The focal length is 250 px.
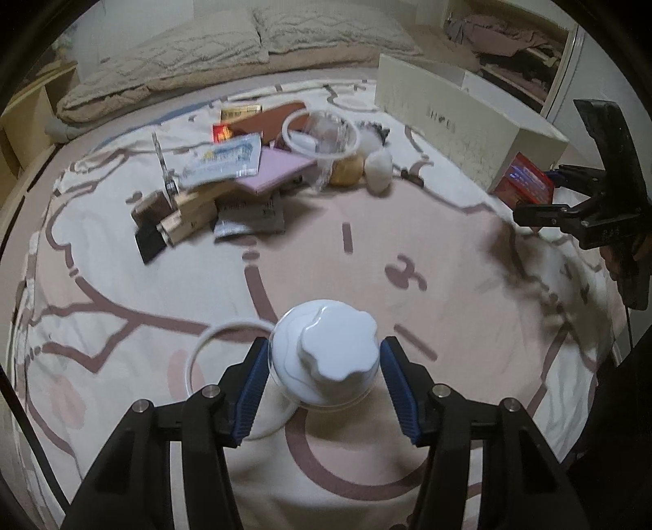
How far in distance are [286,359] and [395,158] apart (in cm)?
27.8

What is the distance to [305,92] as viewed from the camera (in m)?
0.376

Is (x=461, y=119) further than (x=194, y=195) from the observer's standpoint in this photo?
Yes

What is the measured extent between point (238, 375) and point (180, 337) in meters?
0.097

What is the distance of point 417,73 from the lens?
0.869 feet

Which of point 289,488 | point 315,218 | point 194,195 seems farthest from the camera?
point 315,218

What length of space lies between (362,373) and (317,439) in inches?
2.41

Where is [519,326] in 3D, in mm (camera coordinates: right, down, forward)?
(166, 39, 164)

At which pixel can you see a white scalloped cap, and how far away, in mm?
[326,358], 99 mm

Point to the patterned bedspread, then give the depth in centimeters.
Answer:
(366, 261), 19.7 centimeters

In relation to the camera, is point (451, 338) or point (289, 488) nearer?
point (289, 488)

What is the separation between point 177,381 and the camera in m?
0.136

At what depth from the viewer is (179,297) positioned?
0.172 m

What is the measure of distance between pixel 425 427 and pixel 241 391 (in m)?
0.061

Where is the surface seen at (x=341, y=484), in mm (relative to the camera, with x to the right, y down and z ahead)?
(10, 116, 108)

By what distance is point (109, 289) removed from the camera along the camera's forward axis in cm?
16.5

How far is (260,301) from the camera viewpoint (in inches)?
6.88

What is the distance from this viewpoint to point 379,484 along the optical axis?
0.108m

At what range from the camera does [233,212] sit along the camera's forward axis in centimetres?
21.2

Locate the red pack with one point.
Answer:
[524, 179]
